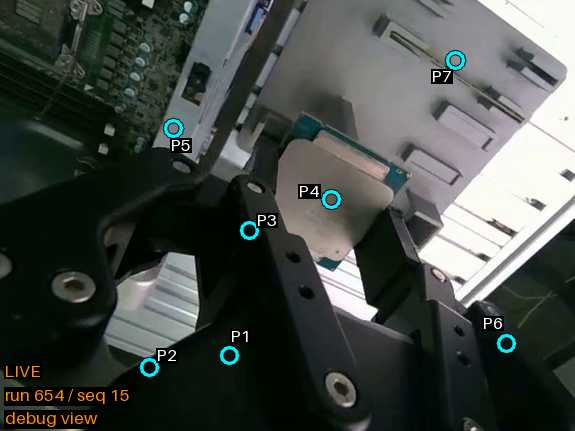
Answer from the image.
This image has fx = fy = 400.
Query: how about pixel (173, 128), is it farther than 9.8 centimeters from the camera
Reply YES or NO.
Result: YES
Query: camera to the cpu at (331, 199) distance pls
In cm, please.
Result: approx. 14.3 centimeters
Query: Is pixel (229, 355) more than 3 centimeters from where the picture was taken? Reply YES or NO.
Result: YES
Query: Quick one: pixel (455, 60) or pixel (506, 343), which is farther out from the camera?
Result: pixel (455, 60)
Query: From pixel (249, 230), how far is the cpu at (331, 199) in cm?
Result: approx. 5.8 centimeters
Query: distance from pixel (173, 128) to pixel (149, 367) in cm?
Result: approx. 16.2 centimeters
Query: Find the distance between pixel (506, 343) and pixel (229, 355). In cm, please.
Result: approx. 7.3 centimeters
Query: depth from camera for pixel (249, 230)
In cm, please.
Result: approx. 9.1 centimeters
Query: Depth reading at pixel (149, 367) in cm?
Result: approx. 6.1 centimeters
